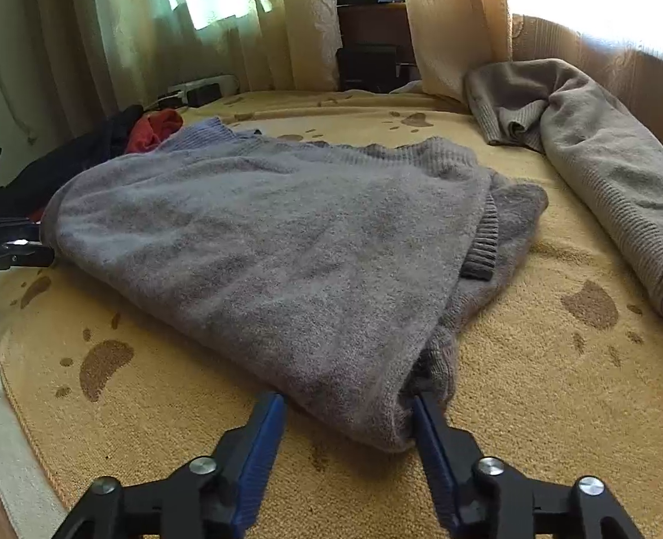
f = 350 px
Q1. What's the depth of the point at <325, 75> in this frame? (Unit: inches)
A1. 20.6 inches

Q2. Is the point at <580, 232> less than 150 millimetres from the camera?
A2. Nope

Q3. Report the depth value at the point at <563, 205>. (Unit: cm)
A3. 23.7 centimetres

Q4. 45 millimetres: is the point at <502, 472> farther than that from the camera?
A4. Yep

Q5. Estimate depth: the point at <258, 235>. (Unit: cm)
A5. 18.4 centimetres

